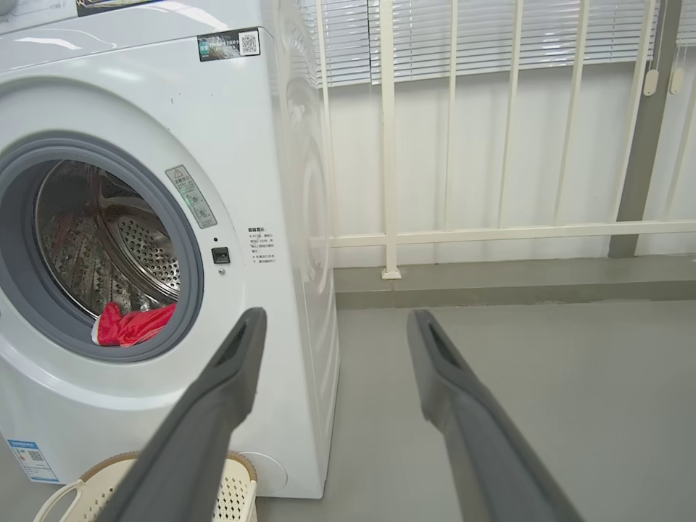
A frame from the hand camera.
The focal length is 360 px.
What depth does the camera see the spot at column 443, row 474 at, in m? Seen from the camera, the spot at column 443, row 474 lies at a depth of 0.661 m.
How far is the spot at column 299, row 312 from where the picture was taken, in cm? The distance between the lens and the spot at column 299, row 312 is 48.6 cm.
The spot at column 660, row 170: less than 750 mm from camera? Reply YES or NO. NO
